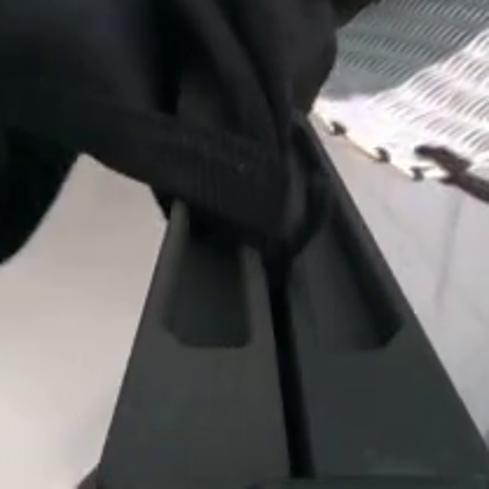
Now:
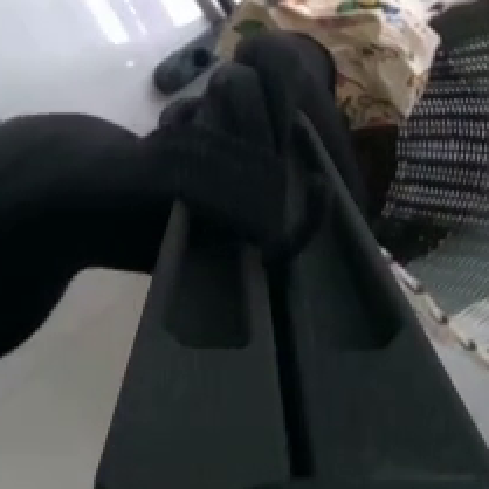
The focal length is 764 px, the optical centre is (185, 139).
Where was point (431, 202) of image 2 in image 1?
out of view
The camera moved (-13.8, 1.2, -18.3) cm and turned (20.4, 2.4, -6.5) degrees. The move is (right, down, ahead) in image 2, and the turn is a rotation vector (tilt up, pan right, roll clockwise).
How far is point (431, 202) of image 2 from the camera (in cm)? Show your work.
Same point in image 1: out of view, so can't triangulate
Depth by eye: about 102.1 cm
